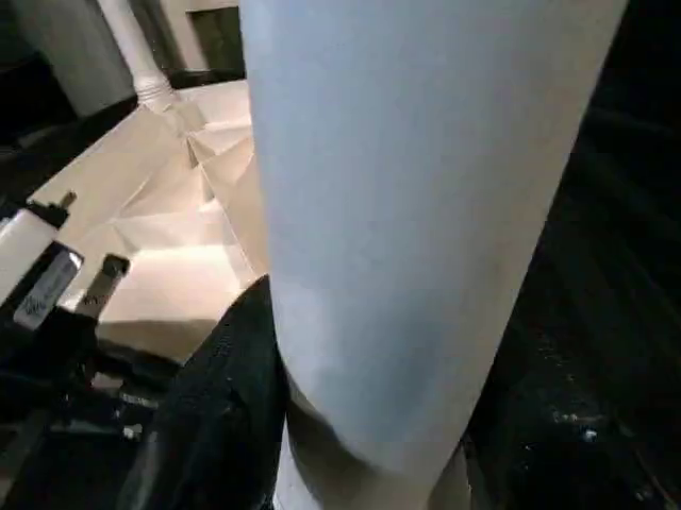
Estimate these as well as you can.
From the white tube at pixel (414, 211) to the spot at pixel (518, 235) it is 1.5 centimeters.
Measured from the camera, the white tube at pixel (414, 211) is 4.6 centimeters away.
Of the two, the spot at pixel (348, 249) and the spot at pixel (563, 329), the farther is the spot at pixel (563, 329).
